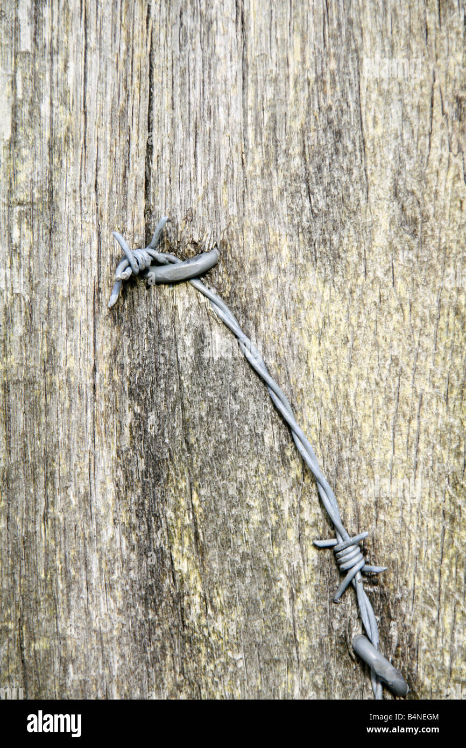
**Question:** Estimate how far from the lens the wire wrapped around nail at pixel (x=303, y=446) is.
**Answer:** approx. 143 mm

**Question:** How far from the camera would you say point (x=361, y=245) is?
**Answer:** approx. 145 mm

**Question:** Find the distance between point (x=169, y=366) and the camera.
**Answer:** approx. 147 mm

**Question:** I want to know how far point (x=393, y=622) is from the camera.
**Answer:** approx. 139 mm

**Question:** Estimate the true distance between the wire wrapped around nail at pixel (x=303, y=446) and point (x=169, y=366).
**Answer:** approx. 42 mm

